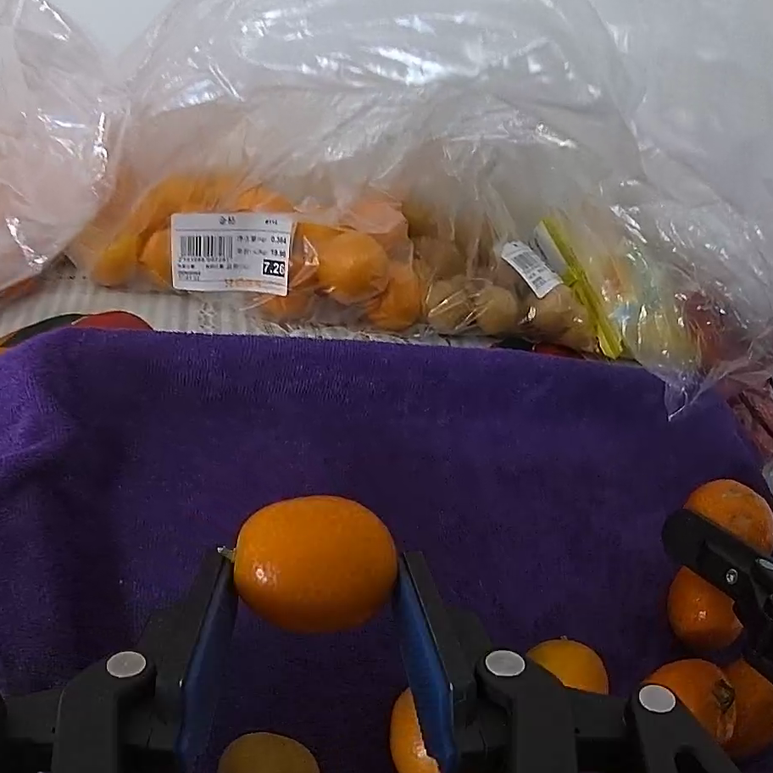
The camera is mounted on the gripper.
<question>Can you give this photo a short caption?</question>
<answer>A gripper holds a kumquat above a purple cloth, with bagged produce behind it.</answer>
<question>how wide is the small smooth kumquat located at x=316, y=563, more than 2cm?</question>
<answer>yes</answer>
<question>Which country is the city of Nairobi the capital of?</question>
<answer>Nairobi is the capital of Kenya.</answer>
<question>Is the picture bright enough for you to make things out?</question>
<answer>Yes, the lighting is good enough to see things clearly, with some shiny reflections on the plastic.</answer>
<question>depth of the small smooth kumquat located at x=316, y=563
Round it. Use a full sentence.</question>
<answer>The camera is separated from the small smooth kumquat located at x=316, y=563 by 10cm.</answer>
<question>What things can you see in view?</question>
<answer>I can see black gripper fingers, orange fruits, a purple cloth, and clear plastic bags of produce with white labels.</answer>
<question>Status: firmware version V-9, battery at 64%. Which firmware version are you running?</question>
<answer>I'm running firmware version V-9.</answer>
